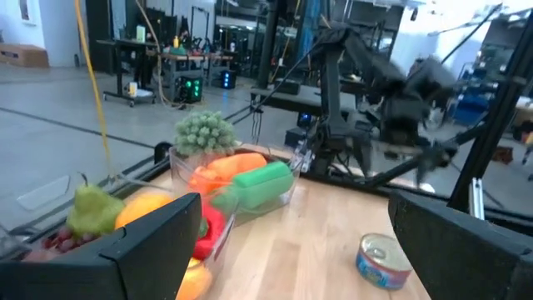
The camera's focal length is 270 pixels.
[request] Which vertical edge of the picture, right or left, is furthest from the round orange at column 148, row 201?
[reply] right
[request] Imagine arms parked at each side of the frame. Which arm, left or right, would need to stretch less to reach the round orange at column 148, row 201?
[reply] left
